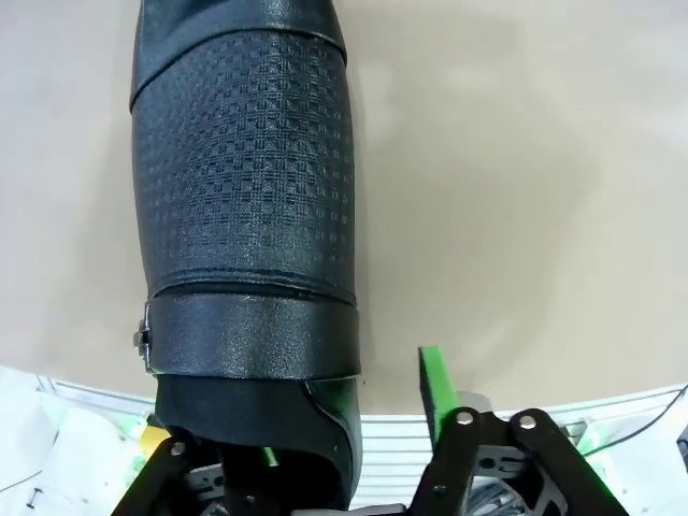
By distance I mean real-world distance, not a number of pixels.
Now find how far the spot at pixel (149, 233) is from the spot at pixel (672, 258). Answer: Just about 25.3 centimetres.
How far into the scene is the spot at pixel (189, 178), counting from the camera? Answer: Its depth is about 10.5 centimetres.
hey which is further back, the spot at pixel (607, 69) or the spot at pixel (371, 374) Answer: The spot at pixel (371, 374) is further away.
How far is the spot at pixel (487, 283) to the spot at pixel (673, 226)? Answer: roughly 11.5 centimetres
is the camera less than 26 centimetres away from the spot at pixel (673, 226)
True or false? Answer: True
